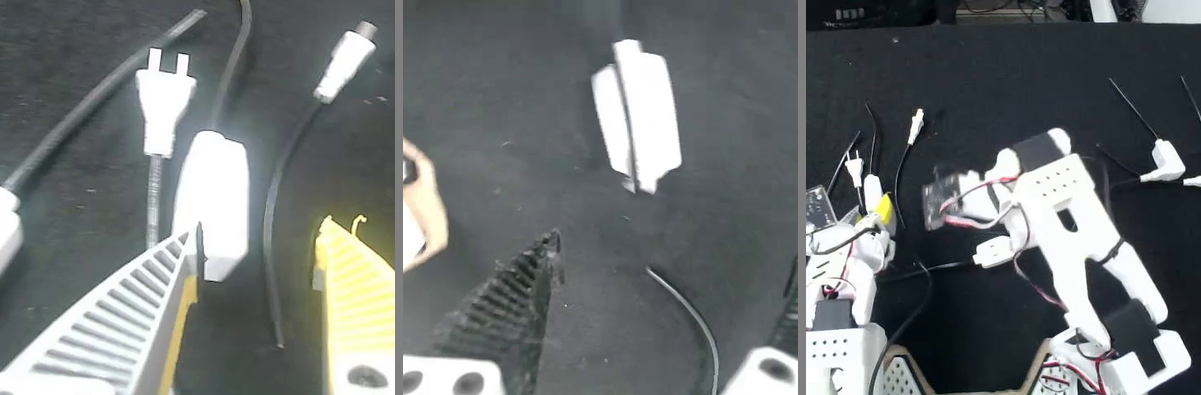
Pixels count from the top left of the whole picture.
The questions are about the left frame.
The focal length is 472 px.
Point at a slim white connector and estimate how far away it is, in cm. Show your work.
Position in the image: (346, 63)
Endpoints: (333, 52), (356, 71)
Span in the image = √((356 - 333)² + (71 - 52)²) = 30 px
Actual span ≈ 1.7 cm
Distance from the camera = focal length × actual span / span in the image = 472 × 1.7 / 30 = 26.7 cm
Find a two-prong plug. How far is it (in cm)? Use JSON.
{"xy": [164, 103], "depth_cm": 20.7}
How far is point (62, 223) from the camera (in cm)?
18.0
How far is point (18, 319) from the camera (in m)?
0.161
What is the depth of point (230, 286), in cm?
18.7
